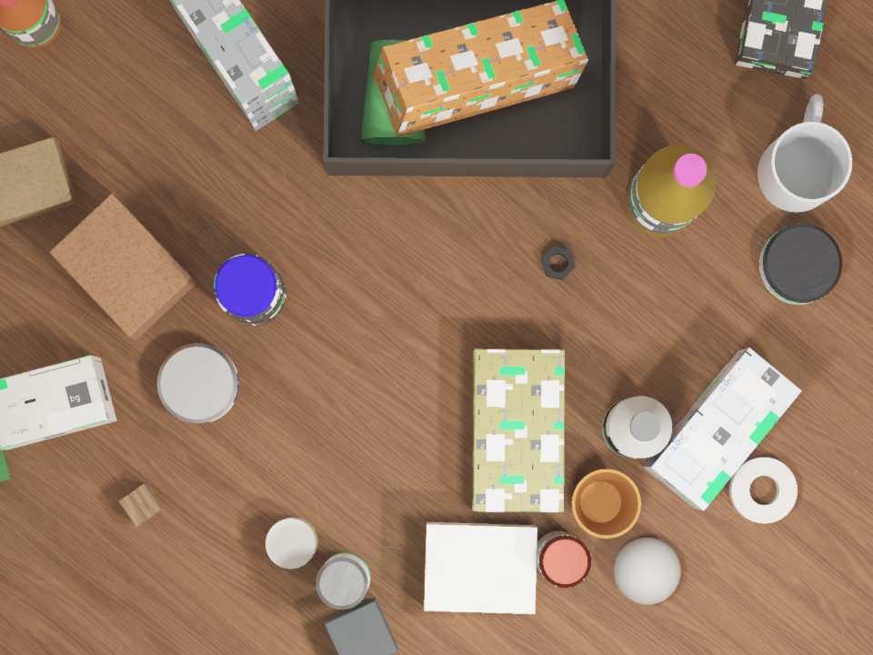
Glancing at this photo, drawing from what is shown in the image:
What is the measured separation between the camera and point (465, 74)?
8.052ft

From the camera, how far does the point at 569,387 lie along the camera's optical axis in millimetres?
2557

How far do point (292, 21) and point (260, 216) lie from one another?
21.4 centimetres

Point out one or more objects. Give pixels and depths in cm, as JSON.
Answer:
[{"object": "box", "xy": [518, 430], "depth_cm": 248.4}, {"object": "ball", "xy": [647, 570], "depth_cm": 247.7}]

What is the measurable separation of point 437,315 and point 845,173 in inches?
17.97

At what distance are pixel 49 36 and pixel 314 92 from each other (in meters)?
0.289

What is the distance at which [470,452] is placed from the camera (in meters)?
2.553

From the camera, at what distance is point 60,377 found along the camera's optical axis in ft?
8.127

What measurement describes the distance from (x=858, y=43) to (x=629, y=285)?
0.362m

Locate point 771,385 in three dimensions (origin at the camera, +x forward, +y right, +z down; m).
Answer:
(2.463, 0.347, 0.060)

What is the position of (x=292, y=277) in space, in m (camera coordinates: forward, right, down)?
(2.562, -0.155, -0.054)

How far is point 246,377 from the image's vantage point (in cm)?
255.6

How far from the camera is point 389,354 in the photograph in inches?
100.72

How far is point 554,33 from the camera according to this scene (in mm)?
2487

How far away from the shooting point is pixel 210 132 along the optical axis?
2.570 m
